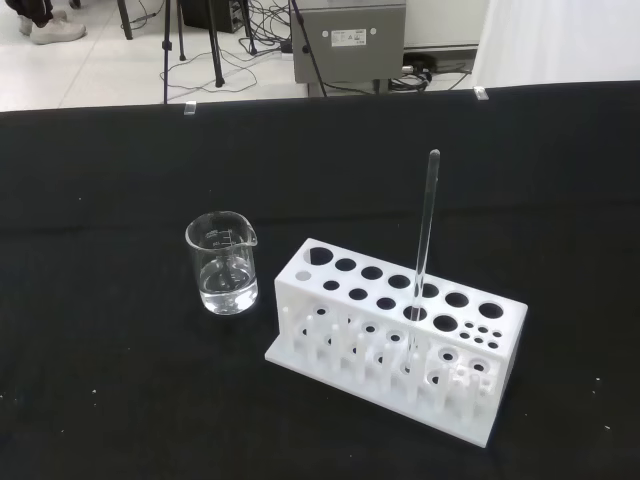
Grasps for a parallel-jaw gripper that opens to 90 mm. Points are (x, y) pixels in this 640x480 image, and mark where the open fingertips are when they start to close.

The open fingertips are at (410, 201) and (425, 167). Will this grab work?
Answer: Yes

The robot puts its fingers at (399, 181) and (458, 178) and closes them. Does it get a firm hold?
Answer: Yes

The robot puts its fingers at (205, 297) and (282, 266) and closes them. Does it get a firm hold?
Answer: No

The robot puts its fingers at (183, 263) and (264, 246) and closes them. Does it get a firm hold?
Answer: Yes

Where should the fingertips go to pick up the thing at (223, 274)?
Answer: [[180, 255], [264, 241]]

